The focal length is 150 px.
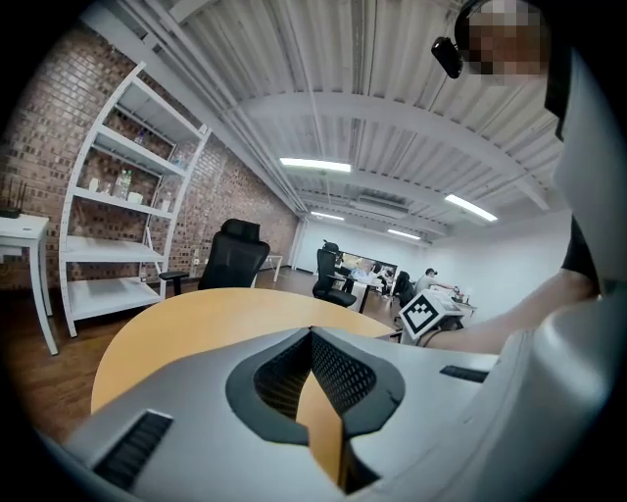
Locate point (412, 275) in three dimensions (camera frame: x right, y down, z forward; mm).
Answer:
(3521, 928, 4602)

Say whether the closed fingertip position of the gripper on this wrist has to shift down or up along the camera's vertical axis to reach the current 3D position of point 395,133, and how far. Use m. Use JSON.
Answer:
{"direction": "up", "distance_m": 1.641}

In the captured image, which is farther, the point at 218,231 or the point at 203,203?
the point at 203,203

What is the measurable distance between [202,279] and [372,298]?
14.462 feet

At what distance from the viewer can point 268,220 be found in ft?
12.48

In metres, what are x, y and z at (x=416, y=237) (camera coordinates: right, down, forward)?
(3.413, -0.361, 4.281)

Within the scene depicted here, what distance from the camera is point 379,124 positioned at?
4.986ft

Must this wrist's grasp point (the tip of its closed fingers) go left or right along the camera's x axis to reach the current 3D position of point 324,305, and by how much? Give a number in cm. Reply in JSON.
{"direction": "right", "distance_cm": 5.8}

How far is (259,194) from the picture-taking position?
3.11 m

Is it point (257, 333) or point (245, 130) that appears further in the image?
point (245, 130)

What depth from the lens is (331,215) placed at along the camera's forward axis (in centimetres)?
486.8

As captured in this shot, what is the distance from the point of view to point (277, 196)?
3918 mm

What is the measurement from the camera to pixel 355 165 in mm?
2615

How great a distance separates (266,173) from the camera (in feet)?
9.98

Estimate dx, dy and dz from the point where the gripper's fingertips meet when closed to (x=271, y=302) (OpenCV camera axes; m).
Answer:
(-0.197, 0.195, 0.537)

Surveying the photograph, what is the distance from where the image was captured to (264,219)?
358.3cm

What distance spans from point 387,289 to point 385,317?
8.459 feet

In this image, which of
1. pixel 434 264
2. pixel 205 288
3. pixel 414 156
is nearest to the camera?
pixel 205 288

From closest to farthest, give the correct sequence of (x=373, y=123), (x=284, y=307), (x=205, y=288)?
(x=284, y=307), (x=205, y=288), (x=373, y=123)

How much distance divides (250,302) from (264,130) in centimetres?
281.0

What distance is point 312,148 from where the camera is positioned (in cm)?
243.0

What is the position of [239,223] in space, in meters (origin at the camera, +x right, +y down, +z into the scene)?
(-0.585, -0.205, 1.104)

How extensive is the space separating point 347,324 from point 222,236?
1.08 metres

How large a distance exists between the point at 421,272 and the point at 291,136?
5536 millimetres

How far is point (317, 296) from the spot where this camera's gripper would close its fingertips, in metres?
1.79

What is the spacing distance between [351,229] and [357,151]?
3022 millimetres

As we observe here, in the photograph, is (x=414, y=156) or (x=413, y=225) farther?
(x=413, y=225)
